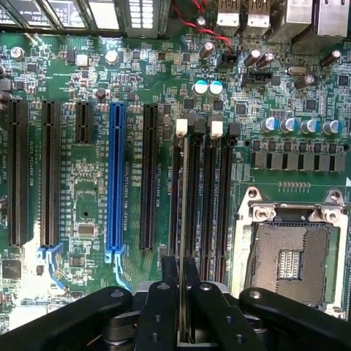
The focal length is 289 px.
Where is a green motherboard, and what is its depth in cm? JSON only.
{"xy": [91, 198], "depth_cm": 18.5}
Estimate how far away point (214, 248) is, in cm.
18.7
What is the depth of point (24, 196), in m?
0.18
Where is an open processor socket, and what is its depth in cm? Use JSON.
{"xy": [292, 263], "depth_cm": 19.0}
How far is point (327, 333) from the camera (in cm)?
7.8
